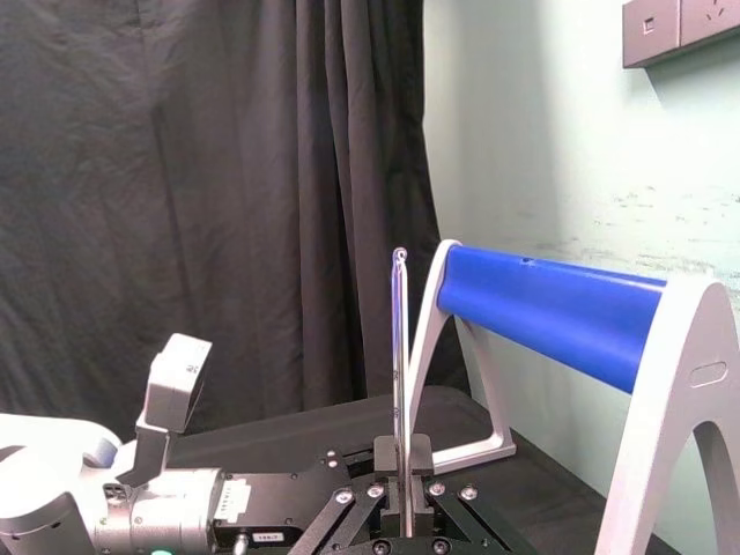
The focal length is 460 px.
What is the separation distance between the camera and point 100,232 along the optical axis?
3.791ft

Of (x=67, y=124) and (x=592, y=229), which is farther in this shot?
(x=67, y=124)

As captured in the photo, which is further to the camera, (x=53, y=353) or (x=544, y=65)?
(x=53, y=353)

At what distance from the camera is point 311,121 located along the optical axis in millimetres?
967

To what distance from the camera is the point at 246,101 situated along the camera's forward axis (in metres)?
1.10

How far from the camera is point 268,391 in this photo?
1148mm

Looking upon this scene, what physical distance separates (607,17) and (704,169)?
29.5 centimetres

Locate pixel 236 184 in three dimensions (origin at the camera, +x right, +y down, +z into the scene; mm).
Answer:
(-344, -250, 1131)

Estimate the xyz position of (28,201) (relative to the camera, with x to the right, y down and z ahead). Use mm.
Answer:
(-874, -210, 1139)

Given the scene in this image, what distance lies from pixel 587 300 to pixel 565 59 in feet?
2.19

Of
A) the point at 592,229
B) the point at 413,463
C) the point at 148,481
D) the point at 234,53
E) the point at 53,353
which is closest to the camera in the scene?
the point at 413,463

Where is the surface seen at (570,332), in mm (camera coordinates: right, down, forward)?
(137, 33, 316)

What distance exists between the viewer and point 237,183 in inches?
44.51

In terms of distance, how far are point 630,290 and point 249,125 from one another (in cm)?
102.7

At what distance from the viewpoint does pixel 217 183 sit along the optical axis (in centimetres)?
113.2

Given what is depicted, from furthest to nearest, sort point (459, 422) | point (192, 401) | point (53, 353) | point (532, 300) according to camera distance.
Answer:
1. point (53, 353)
2. point (459, 422)
3. point (532, 300)
4. point (192, 401)

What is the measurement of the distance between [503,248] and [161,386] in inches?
36.96

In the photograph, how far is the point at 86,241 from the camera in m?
1.16

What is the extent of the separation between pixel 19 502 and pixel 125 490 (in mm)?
63

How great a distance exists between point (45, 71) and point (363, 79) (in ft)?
2.67

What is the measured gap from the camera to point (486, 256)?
1.405ft

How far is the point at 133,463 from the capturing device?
28.2cm
